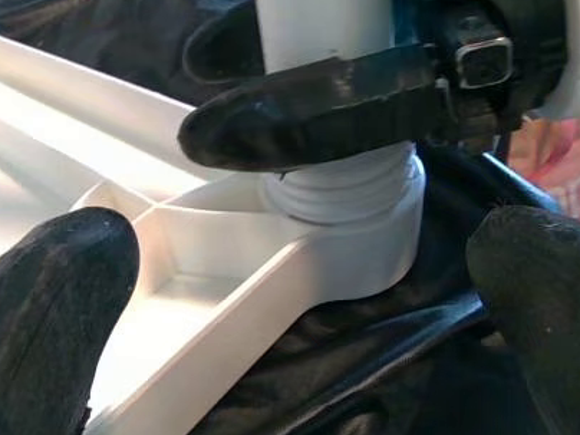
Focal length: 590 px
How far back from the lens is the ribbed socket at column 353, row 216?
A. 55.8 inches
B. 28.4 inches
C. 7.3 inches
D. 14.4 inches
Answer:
C
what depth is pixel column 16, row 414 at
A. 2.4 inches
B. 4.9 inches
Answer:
A
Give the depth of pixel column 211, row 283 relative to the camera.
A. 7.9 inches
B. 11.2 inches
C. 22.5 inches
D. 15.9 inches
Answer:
A
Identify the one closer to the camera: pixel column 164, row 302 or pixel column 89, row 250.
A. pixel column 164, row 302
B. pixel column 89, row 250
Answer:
B
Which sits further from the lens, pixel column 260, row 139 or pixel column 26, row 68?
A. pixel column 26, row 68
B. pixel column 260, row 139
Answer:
A
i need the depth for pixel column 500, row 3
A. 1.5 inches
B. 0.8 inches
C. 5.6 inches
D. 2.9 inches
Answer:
C
